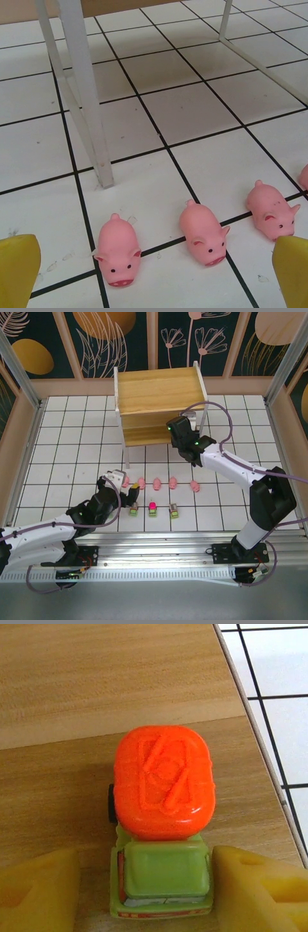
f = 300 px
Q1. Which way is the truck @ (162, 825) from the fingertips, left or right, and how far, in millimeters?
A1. right 4

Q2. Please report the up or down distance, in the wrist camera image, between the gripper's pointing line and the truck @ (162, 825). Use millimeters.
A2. up 27

